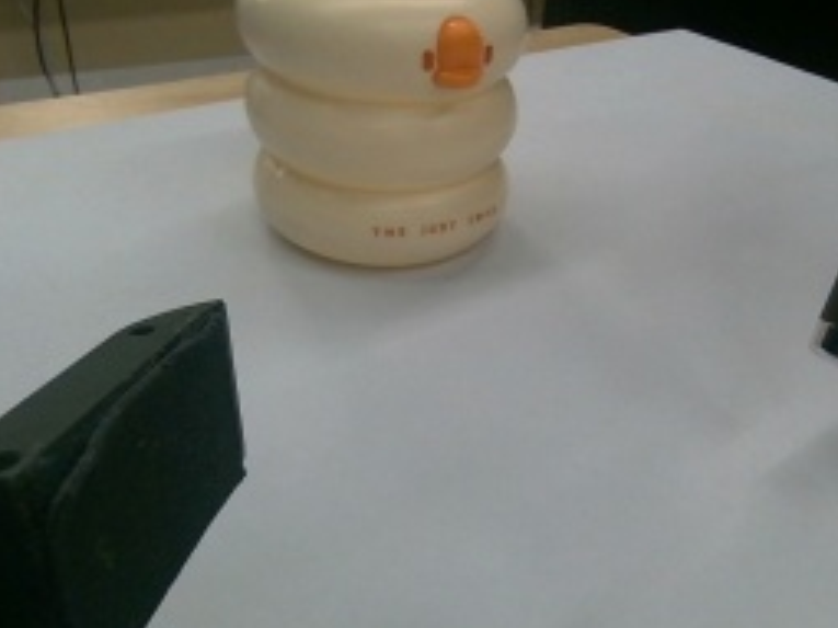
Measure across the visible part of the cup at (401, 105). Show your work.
Real size ≈ 9.6 cm
Edge pixels: (248, 105), (514, 105)
Size in pixels = 514 - 248 = 266 px
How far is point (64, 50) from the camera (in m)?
1.29
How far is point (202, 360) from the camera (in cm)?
8.3
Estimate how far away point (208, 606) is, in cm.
16.2
